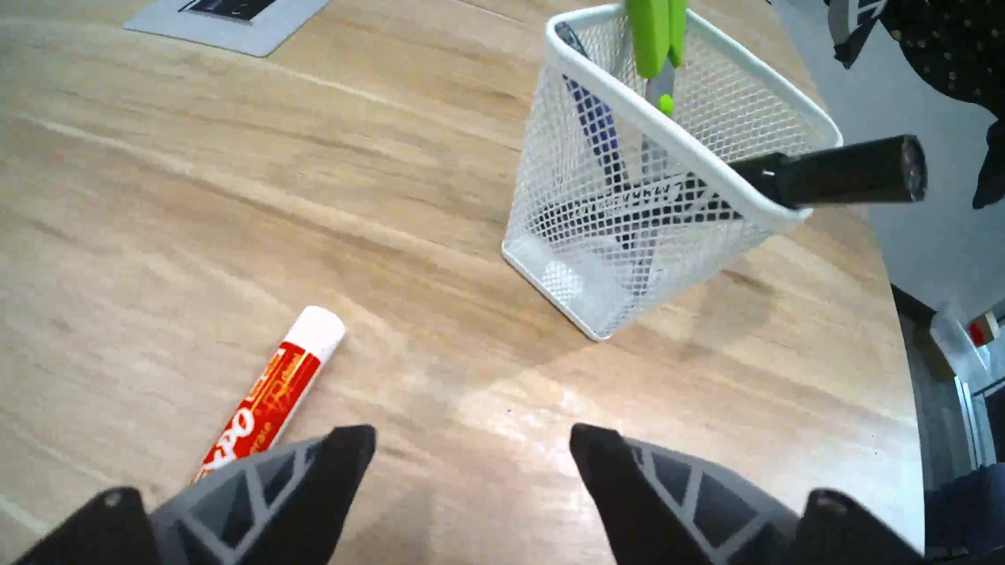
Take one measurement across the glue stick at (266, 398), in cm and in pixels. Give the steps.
Physical span ~ 1.7 cm
Edges: (251, 388), (292, 415)
Apparent span = sqrt((292 - 251)**2 + (415 - 388)**2) = 49 px
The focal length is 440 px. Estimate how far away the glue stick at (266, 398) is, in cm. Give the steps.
Distance from the camera = focal length * physical span / apparent span = 440 * 1.7 / 49 = 15.3 cm
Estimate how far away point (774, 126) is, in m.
0.163
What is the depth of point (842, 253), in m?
0.304
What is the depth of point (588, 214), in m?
0.158
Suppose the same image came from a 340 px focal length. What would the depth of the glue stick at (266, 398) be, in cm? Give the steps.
Distance from the camera = focal length * physical span / apparent span = 340 * 1.7 / 49 = 11.8 cm
